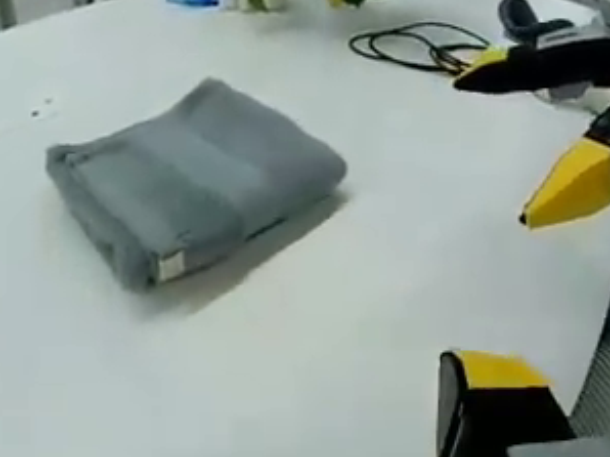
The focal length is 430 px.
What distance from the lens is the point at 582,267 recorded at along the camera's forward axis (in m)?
0.304

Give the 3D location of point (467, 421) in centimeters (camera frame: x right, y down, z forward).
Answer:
(3.7, 4.3, 8.5)

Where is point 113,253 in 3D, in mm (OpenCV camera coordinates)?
(-126, 19, 270)

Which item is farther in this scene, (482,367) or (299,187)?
(299,187)

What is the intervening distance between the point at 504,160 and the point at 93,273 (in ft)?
1.291

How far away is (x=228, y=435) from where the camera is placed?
20.7 centimetres

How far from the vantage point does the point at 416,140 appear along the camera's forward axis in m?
0.436

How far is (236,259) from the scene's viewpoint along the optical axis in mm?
302

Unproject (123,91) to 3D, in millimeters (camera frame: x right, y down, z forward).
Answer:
(-234, -177, 510)

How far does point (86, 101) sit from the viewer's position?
483 mm

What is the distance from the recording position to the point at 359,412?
221 mm

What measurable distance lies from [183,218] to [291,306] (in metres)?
0.089

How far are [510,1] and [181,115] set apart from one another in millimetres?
719

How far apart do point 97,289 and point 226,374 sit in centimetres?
10.9

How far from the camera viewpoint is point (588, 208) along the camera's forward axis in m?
0.159

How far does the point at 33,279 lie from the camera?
0.879 ft

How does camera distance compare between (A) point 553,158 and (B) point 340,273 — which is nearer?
(B) point 340,273

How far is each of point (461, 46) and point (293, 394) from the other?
654 mm

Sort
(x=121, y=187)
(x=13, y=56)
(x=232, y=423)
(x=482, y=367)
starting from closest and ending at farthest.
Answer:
(x=482, y=367) → (x=232, y=423) → (x=121, y=187) → (x=13, y=56)

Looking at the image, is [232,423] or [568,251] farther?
[568,251]

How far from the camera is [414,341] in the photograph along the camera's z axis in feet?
0.844

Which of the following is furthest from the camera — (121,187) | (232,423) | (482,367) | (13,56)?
(13,56)
